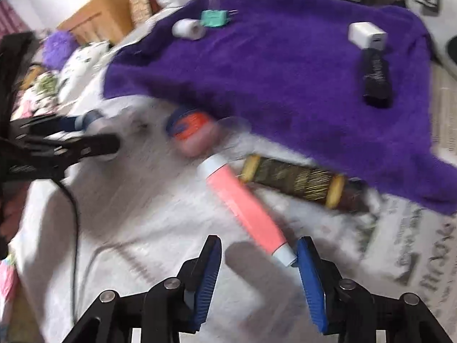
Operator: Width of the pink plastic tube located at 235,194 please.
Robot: 1.6 centimeters
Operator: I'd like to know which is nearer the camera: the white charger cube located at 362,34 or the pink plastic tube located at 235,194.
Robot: the pink plastic tube
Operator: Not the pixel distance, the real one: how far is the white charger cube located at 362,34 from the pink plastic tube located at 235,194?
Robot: 20.2 centimeters
